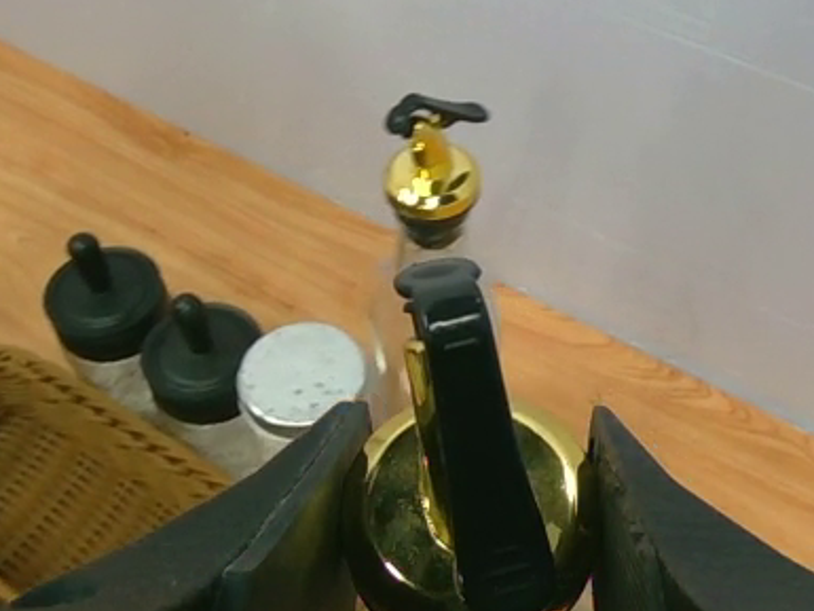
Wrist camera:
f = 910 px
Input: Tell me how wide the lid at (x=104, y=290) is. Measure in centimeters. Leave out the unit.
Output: 6.2
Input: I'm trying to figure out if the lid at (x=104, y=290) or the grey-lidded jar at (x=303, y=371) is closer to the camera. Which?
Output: grey-lidded jar
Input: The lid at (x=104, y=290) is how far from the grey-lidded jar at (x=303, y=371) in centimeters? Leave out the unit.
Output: 14.2
